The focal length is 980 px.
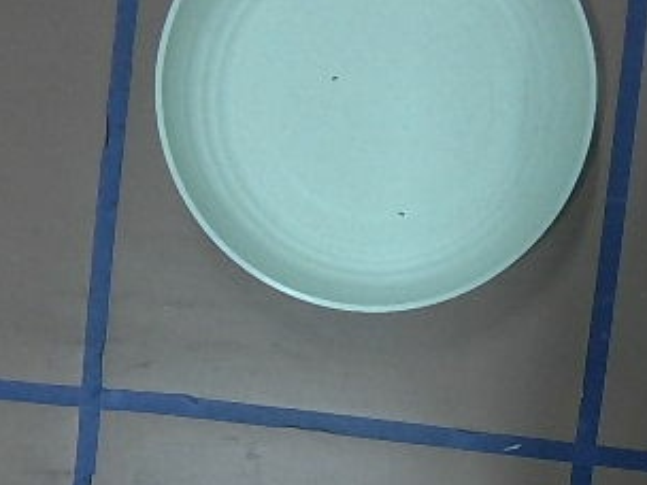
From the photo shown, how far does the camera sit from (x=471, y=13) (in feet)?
1.544

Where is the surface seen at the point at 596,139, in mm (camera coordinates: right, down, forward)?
(130, -49, 464)

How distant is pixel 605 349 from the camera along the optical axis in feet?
1.503

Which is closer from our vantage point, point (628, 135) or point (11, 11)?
point (628, 135)

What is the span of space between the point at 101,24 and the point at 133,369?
16.7cm

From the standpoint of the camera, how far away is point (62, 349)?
0.494 meters

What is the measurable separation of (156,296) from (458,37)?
0.627 feet

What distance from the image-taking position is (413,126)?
1.551ft

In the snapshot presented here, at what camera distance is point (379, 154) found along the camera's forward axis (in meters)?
0.474

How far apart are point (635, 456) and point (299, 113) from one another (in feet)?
0.753

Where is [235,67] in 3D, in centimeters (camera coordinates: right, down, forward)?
(-4.1, -8.2, 48.2)

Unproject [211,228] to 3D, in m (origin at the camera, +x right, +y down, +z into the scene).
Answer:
(-0.051, -0.006, 0.460)

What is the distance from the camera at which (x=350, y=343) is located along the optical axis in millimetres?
475

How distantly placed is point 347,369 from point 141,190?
13.3 centimetres

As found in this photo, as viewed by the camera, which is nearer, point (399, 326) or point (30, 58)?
point (399, 326)

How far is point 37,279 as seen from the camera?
1.631 feet

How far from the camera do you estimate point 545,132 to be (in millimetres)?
458

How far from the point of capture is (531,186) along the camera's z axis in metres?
0.456

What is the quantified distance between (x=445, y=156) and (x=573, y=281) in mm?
85

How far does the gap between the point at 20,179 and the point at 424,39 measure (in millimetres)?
208
